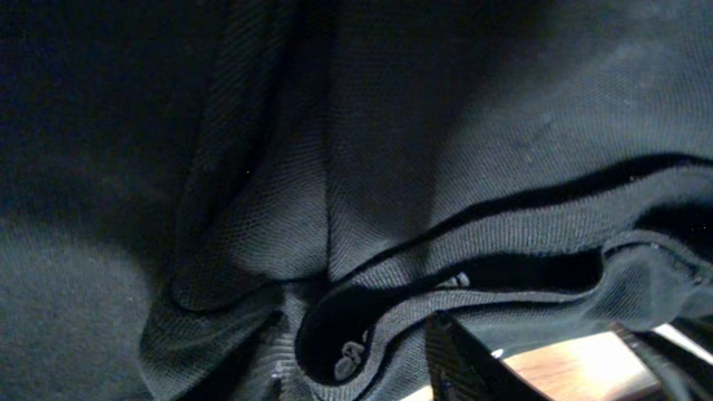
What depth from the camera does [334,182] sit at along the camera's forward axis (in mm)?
81

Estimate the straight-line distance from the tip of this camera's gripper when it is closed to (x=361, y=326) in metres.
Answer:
0.006

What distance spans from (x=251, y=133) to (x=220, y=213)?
0.019 meters

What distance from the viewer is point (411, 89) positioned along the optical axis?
0.257 ft

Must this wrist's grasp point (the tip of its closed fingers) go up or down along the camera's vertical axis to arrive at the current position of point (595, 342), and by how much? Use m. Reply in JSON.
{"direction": "down", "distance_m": 0.061}

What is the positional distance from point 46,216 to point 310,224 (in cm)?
5.4

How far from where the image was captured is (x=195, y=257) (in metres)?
0.075

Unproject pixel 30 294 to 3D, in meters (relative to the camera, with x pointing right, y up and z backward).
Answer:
(-0.074, -0.021, -0.081)

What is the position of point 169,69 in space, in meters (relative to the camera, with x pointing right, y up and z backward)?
(-0.036, 0.025, -0.067)

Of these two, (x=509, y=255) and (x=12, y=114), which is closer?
(x=12, y=114)

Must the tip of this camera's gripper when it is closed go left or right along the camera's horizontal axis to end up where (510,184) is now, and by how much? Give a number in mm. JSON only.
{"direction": "right", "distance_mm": 42}

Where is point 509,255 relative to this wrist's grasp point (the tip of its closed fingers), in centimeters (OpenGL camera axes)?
(4.6, 1.8, -1.2)

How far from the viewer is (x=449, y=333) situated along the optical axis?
8.3cm

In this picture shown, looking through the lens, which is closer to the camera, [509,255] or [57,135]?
[57,135]

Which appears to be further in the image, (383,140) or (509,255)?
(509,255)

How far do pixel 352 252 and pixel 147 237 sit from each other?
0.158ft

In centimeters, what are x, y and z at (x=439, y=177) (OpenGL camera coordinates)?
(2.0, 0.6, -9.1)

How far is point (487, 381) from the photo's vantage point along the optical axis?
0.062 m

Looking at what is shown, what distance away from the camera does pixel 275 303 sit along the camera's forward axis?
0.089m

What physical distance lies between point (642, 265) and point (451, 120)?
0.101 metres

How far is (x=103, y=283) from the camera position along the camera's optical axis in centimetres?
8.6

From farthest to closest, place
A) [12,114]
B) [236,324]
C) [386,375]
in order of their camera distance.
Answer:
[386,375] → [236,324] → [12,114]

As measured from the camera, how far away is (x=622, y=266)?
0.419ft

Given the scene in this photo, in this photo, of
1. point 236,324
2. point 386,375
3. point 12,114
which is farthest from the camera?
point 386,375

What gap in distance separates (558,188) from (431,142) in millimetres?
46

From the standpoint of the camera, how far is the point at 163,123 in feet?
0.235
